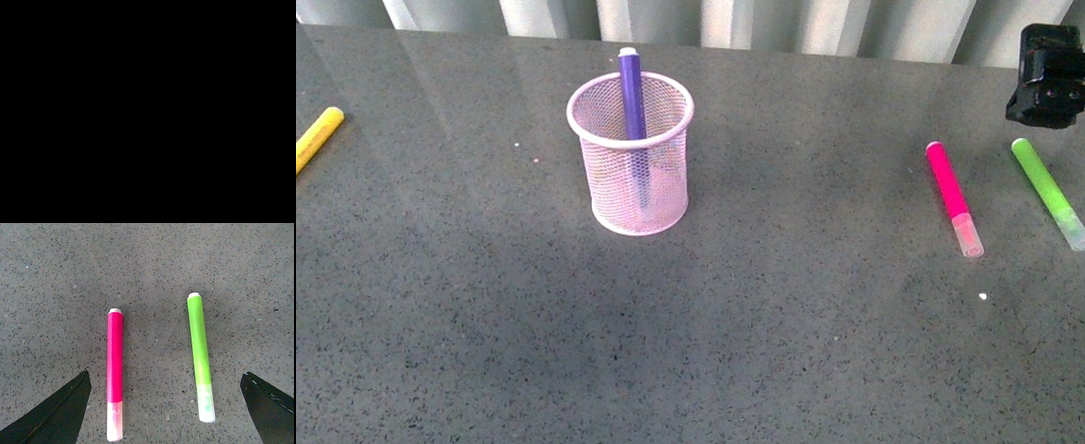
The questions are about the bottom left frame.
Relative to where the hand is now, is the pink pen at (115, 370) left or right?
It's left for the pink pen at (115, 370).
Teleop check — nudging the hand 100 millimetres forward, would it still be short of the pink pen at (115, 370)? Reply YES or NO.
NO
